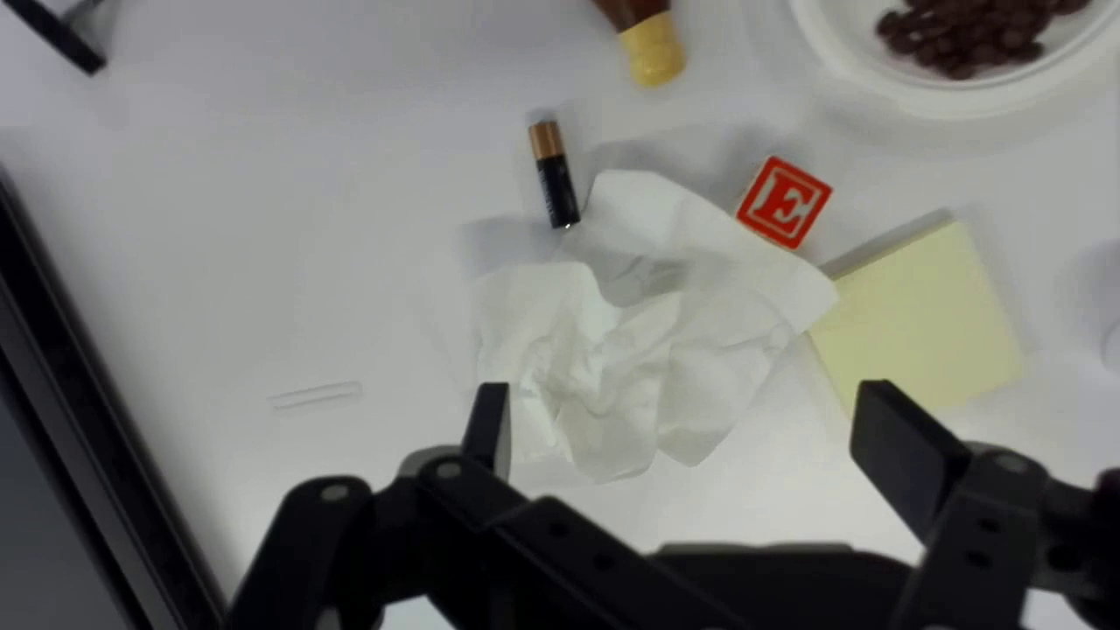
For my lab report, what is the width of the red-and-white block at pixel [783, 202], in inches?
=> 1.2in
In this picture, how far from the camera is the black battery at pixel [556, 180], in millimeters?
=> 301mm
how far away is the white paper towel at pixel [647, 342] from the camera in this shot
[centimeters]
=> 30.6cm
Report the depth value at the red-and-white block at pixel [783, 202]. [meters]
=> 0.267m
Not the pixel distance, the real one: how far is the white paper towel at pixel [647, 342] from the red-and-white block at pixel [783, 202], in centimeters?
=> 8.8cm
